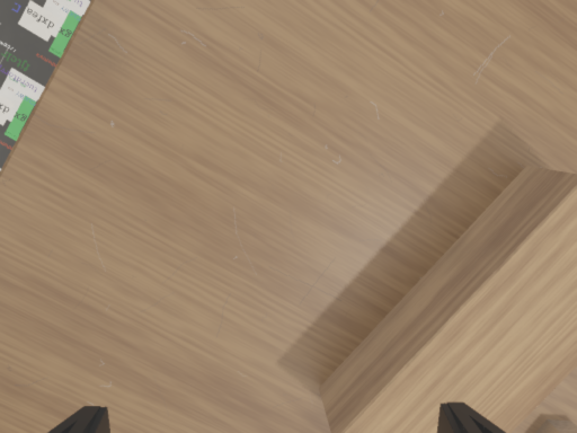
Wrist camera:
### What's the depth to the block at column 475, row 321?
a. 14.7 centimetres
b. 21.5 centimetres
b.

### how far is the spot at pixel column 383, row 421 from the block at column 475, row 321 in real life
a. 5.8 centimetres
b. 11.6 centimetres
a.

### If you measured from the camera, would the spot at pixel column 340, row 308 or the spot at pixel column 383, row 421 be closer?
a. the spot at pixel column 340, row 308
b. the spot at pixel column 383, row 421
b.

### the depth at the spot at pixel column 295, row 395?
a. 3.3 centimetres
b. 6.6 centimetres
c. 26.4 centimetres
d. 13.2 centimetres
c.

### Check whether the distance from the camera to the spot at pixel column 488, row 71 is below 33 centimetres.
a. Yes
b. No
a.

